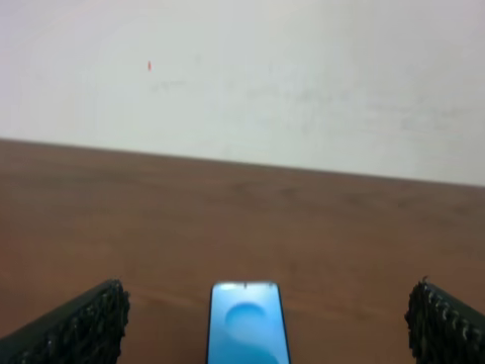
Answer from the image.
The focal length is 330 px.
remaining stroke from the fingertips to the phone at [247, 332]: 5.9 inches.
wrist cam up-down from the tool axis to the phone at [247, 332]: Down by 7.8 inches.
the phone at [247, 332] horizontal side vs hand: Left.
